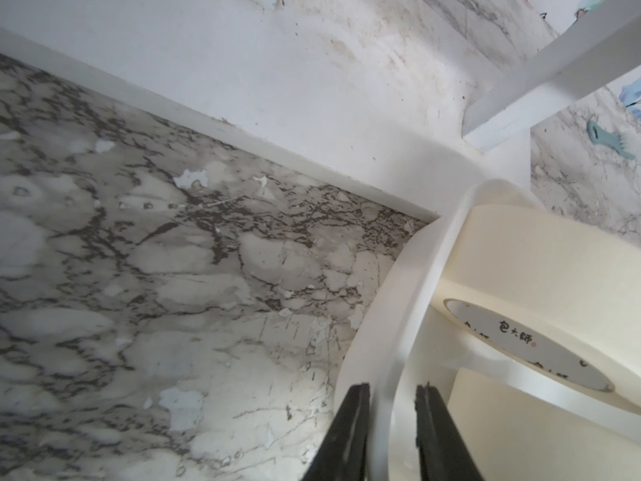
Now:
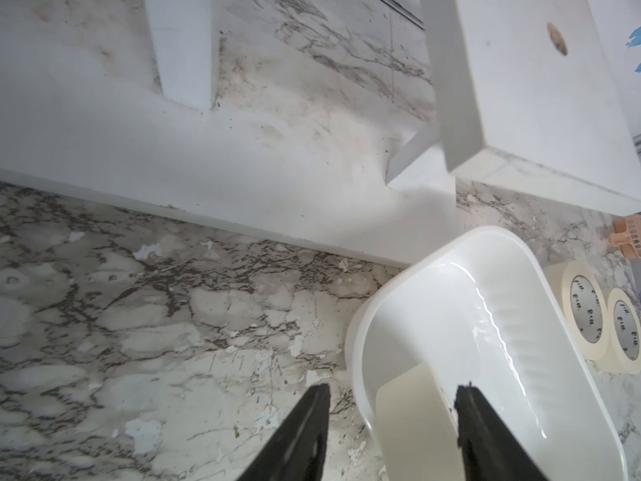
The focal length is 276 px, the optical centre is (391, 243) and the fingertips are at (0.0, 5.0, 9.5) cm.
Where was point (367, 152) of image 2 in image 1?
[444, 94]
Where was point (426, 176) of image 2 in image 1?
[506, 133]
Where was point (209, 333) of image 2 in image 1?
[260, 289]
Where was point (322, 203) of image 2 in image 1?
[394, 147]
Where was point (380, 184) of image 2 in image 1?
[456, 135]
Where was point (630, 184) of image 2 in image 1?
out of view
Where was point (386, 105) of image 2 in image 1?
[463, 43]
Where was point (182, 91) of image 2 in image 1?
out of view
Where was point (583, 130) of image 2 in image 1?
out of view
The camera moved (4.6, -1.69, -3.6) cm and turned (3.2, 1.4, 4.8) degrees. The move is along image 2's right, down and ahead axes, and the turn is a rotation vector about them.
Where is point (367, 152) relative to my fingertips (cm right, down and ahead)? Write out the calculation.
Same point in image 1: (444, 94)
Lens distortion: small
With the camera's turn undone = (444, 94) rotated by (-3.2, -1.4, -4.8) degrees = (424, 110)
Parallax in x = 424 − 367 = 57 px
Pixels from centre = 424 − 391 = 33 px
Depth = (focal length × move right − pixels from centre × move ahead) ÷ parallax = (276 × 4.6 − 33 × (-3.6)) ÷ 57 = (1269.6 − (-118.8)) ÷ 57 = 1388.4 ÷ 57 = 24.4 cm
Right of the camera ≈ -2.1 cm
Down from the camera ≈ -7.6 cm
From the fingertips = (right, down, depth) − fingertips = (-2.1, -7.6, 24.4) − (0.0, 5.0, 9.5) = (-2.1, -12.6, 14.9) cm
Between the fingers? no
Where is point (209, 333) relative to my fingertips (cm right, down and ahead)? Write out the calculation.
Same point in image 1: (260, 289)
Lens distortion: small
With the camera's turn undone = (260, 289) rotated by (-3.2, -1.4, -4.8) degrees = (255, 317)
Parallax in x = 255 − 209 = 46 px
Pixels from centre = 255 − 391 = -136 px
Depth = (focal length × move right − pixels from centre × move ahead) ÷ parallax = (276 × 4.6 − (-136) × (-3.6)) ÷ 46 = (1269.6 − 489.6) ÷ 46 = 780 ÷ 46 = 17.0 cm
Right of the camera ≈ -11.3 cm
Down from the camera ≈ 5.2 cm
From the fingertips = (right, down, depth) − fingertips = (-11.3, 5.2, 17.0) − (0.0, 5.0, 9.5) = (-11.3, 0.2, 7.5) cm
Between the fingers? no
